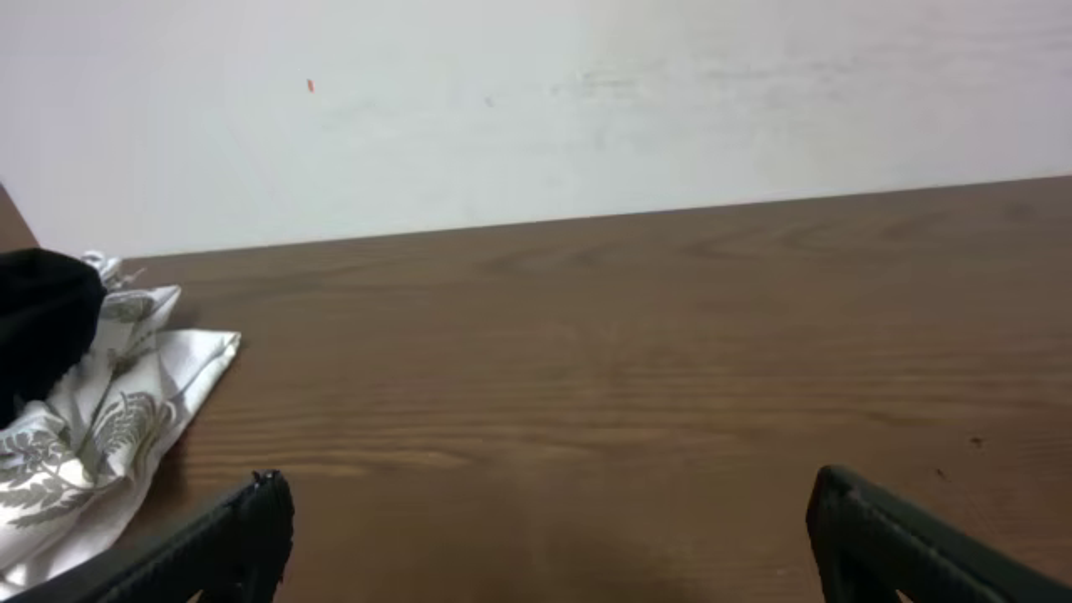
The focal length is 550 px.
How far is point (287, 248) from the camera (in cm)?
61.1
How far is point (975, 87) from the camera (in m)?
0.540
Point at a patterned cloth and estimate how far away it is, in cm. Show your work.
Location: (101, 417)
Edges: (36, 402), (148, 489)
Span in pixels = √((148 − 36)² + (489 − 402)²) = 142 px
True span ≈ 8.0 cm
Depth = focal length × true span / span in pixels = 550 × 8.0 / 142 = 31.0 cm
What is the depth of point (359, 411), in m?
0.370
